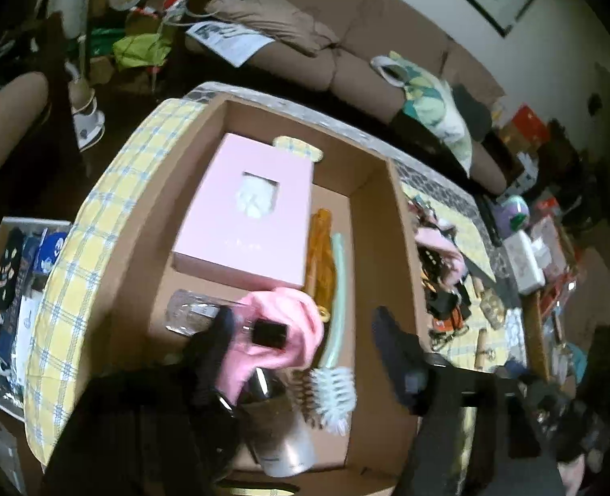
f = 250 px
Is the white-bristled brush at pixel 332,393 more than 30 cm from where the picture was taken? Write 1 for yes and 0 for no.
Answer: 0
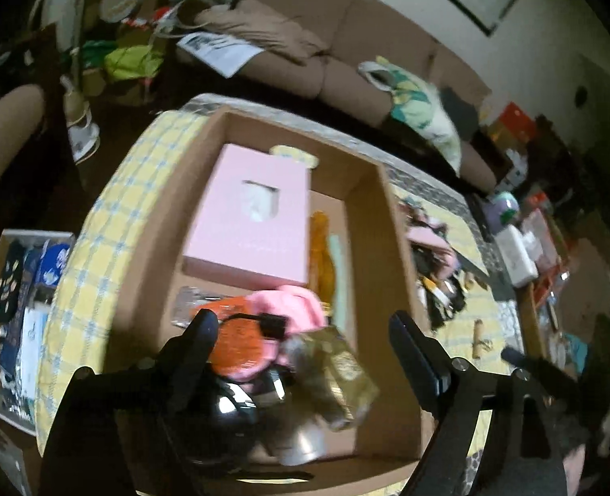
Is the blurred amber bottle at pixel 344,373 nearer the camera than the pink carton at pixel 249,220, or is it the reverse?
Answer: the blurred amber bottle
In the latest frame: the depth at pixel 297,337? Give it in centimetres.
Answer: 17.3 cm
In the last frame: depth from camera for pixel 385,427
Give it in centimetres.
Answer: 17.8 cm
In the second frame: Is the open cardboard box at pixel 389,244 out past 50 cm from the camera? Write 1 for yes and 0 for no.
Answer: 0
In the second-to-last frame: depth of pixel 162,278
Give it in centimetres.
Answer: 20.3 cm
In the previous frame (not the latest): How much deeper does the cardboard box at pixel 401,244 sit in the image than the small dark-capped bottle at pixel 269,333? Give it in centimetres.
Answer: 6.0 cm
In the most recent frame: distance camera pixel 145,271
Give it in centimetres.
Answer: 13.4 cm
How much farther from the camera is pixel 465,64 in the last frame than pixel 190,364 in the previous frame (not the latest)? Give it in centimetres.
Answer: 102.5 cm
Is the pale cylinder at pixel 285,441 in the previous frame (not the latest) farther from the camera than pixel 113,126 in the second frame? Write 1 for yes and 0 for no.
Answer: 0
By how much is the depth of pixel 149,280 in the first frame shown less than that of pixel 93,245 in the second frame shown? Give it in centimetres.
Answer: 2.6 cm
